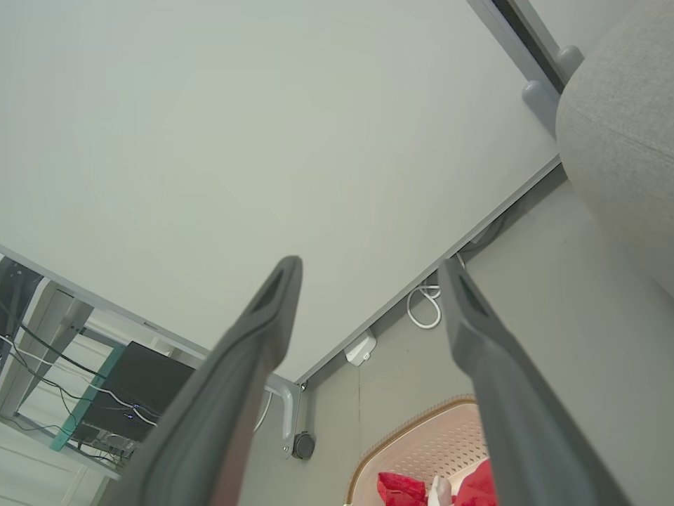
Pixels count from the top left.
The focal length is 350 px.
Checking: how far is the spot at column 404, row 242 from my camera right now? Roughly 76.9 cm.
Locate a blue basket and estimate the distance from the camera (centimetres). Not in frame.
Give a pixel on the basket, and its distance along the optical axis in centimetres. column 411, row 446, 51.5 cm
